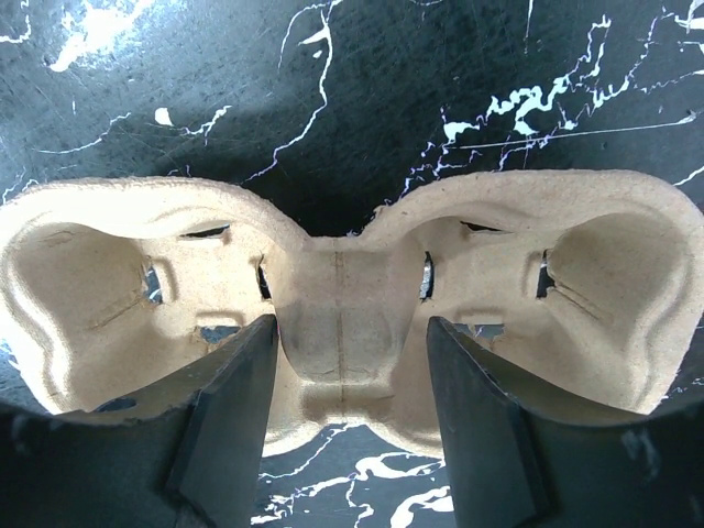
<question>What depth would a depth sensor at the camera report for the surface at (x=532, y=151)? (Unit: centimetres) Just the number.</question>
<answer>14.7</answer>
<question>Determine whether the brown two-cup cardboard carrier @ (x=342, y=276) or the surface at (x=642, y=435) is closer to the camera.</question>
<answer>surface at (x=642, y=435)</answer>
<question>At what distance from the camera does the surface at (x=635, y=19) appear? (Unit: centimetres) Just the number.</question>
<answer>12.8</answer>
<question>Could you tell me how far apart the brown two-cup cardboard carrier @ (x=342, y=276) and the surface at (x=267, y=128) really are? (Unit: centimetres) Just the number.</question>
<answer>6.1</answer>
<question>what depth is the surface at (x=254, y=388) at
(Unit: centimetres) Just the number.</question>
<answer>11.3</answer>
<question>What's the range from the camera to the surface at (x=267, y=128)? (Unit: centimetres) Just the number.</question>
<answer>14.5</answer>
